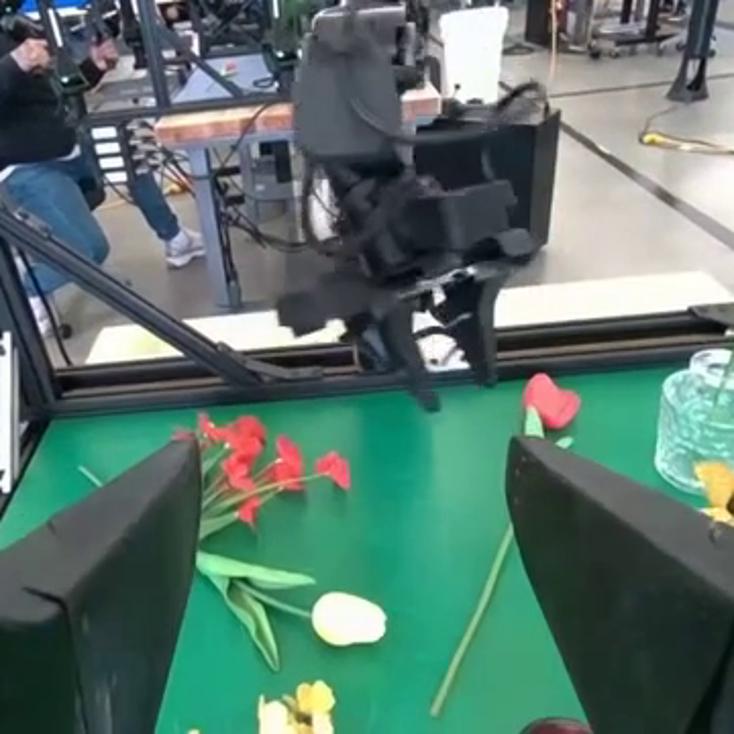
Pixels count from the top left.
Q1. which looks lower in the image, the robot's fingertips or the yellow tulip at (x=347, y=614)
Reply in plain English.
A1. The yellow tulip at (x=347, y=614) is lower in the image.

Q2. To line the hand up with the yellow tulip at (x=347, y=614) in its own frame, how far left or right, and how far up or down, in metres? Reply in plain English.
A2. The alignment correction needed for the yellow tulip at (x=347, y=614) in the gripper's frame is 0.033 metres right and 0.252 metres down.

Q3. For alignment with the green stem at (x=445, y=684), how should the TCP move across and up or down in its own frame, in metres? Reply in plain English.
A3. The sideways and vertical offset from the gripper's axis to the green stem at (x=445, y=684) is 0.091 metres right and 0.274 metres down.

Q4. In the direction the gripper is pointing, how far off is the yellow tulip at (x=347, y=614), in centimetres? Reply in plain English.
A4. The gripper's remaining advance to be level with the yellow tulip at (x=347, y=614) is 25.0 centimetres.

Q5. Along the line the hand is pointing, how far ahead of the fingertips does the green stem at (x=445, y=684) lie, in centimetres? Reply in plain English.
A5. Ignoring sideways offset, the green stem at (x=445, y=684) is ahead of the fingertips along the gripper's axis by 21.4 centimetres.

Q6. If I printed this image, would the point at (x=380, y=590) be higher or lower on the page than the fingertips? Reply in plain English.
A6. The point at (x=380, y=590) is lower in the image.

